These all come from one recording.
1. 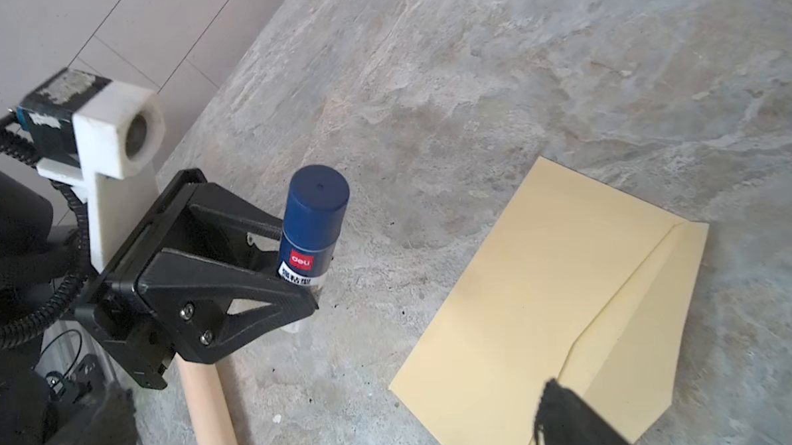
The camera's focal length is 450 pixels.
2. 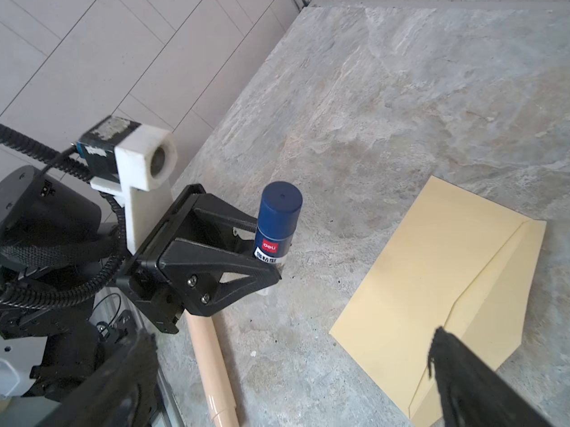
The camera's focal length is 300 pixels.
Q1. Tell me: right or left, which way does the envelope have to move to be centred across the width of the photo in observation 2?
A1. Left.

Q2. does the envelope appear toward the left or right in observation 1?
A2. Right.

